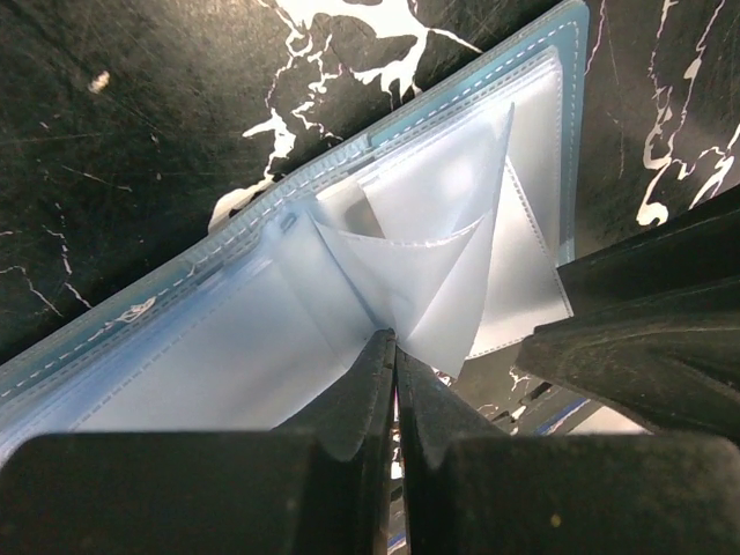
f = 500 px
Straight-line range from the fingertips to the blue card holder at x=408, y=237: 3.6cm.
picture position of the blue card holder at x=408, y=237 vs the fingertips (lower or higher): Higher.
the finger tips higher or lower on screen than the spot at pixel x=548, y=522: Higher.
